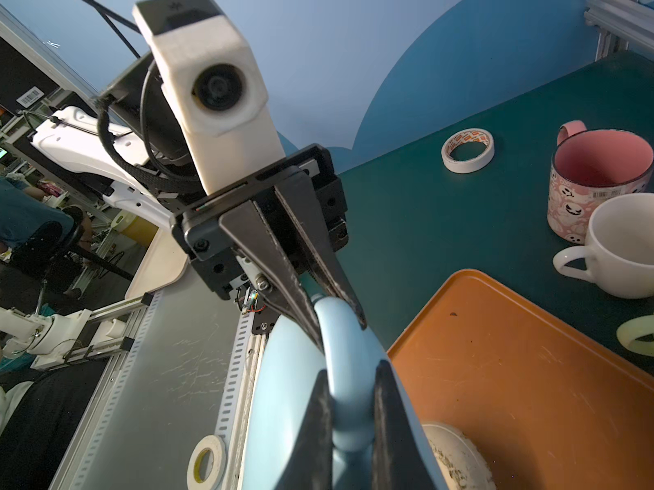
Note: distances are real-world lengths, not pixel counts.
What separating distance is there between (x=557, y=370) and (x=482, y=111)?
48.6cm

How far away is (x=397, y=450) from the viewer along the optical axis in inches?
2.53

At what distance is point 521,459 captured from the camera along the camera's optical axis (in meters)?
0.300

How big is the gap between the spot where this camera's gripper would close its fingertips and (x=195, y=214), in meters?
0.107

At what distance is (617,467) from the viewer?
0.866ft

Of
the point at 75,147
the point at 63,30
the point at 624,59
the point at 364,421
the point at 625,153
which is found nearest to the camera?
the point at 364,421

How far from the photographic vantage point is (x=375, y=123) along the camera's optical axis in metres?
0.646

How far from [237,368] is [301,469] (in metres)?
0.550

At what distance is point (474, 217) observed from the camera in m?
0.460

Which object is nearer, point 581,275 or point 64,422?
point 581,275

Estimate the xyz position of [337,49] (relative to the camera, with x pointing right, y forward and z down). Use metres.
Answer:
(0.022, 0.533, -0.373)

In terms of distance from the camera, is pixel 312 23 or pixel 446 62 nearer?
pixel 312 23

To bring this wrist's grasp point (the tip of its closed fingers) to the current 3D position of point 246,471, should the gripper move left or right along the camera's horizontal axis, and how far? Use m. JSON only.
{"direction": "left", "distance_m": 0.036}

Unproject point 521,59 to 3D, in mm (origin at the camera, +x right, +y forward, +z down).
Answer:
(398, 521, -354)

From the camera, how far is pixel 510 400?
0.325m

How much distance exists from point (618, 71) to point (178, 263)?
1.102 m

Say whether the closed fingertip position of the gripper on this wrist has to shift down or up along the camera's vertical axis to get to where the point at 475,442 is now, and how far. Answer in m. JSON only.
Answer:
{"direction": "down", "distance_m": 0.166}

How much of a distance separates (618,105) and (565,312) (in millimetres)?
364

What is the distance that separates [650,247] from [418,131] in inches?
18.60

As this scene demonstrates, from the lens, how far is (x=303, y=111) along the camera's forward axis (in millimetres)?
639

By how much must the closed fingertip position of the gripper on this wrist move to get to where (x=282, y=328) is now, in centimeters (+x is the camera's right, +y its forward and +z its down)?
(-2.4, 4.2, -0.5)

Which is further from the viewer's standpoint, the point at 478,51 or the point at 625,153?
the point at 478,51

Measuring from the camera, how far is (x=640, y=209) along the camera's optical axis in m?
0.267

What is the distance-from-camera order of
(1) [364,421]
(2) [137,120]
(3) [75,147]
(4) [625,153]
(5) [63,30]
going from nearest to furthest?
1. (1) [364,421]
2. (2) [137,120]
3. (4) [625,153]
4. (3) [75,147]
5. (5) [63,30]

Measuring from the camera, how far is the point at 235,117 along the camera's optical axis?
114mm

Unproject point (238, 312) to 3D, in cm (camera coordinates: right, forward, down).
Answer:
(-19.6, 63.6, 13.6)

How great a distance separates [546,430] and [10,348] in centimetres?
125.1
